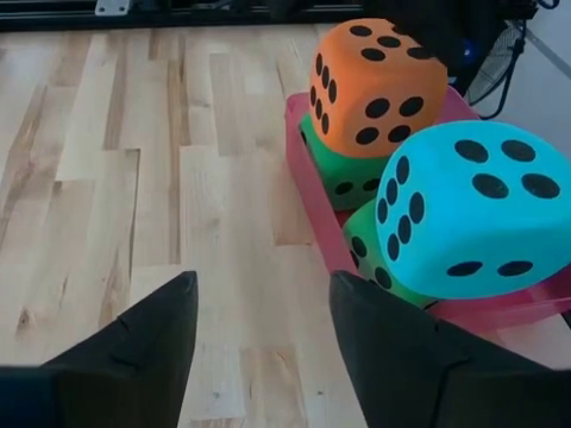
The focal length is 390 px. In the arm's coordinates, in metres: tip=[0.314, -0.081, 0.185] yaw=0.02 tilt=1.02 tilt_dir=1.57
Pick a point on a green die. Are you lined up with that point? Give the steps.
Green die: pixel (359, 227)
Going straight down, the gripper lands at: (239, 423)
Error right in the image: about 0.088 m
Error up in the image: about 0.117 m
Image right, in the arm's axes = (cos(yaw), sin(yaw)) = (cos(0.02), sin(0.02)) = (1.000, 0.020)
Image up, in the arm's axes = (-sin(yaw), cos(yaw)) = (-0.020, 1.000)
Move = error right * image right + error up * image up = 0.088 * (1.000, 0.020) + 0.117 * (-0.020, 1.000) = (0.086, 0.119) m
New position = tip + move = (0.314, -0.081) + (0.086, 0.119) = (0.400, 0.038) m
Distance to move = sqrt(0.086^2 + 0.119^2) = 0.147 m
Lined up (within 0.02 m)? 0.147 >= 0.02, so no
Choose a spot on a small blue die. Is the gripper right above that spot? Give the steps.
Small blue die: pixel (483, 206)
Going straight down, the gripper lands at: (239, 423)
Error right in the image: about 0.111 m
Error up in the image: about 0.065 m
Image right, in the arm's axes = (cos(yaw), sin(yaw)) = (cos(0.02), sin(0.02)) = (1.000, 0.020)
Image up, in the arm's axes = (-sin(yaw), cos(yaw)) = (-0.020, 1.000)
Move = error right * image right + error up * image up = 0.111 * (1.000, 0.020) + 0.065 * (-0.020, 1.000) = (0.110, 0.067) m
New position = tip + move = (0.314, -0.081) + (0.110, 0.067) = (0.424, -0.014) m
Distance to move = sqrt(0.110^2 + 0.067^2) = 0.129 m
Lined up (within 0.02 m)? 0.129 >= 0.02, so no
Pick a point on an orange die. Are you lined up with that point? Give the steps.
Orange die: pixel (377, 77)
Going straight down, the gripper lands at: (239, 423)
Error right in the image: about 0.089 m
Error up in the image: about 0.178 m
Image right, in the arm's axes = (cos(yaw), sin(yaw)) = (cos(0.02), sin(0.02)) = (1.000, 0.020)
Image up, in the arm's axes = (-sin(yaw), cos(yaw)) = (-0.020, 1.000)
Move = error right * image right + error up * image up = 0.089 * (1.000, 0.020) + 0.178 * (-0.020, 1.000) = (0.085, 0.180) m
New position = tip + move = (0.314, -0.081) + (0.085, 0.180) = (0.399, 0.099) m
Distance to move = sqrt(0.085^2 + 0.180^2) = 0.199 m
Lined up (within 0.02 m)? 0.199 >= 0.02, so no
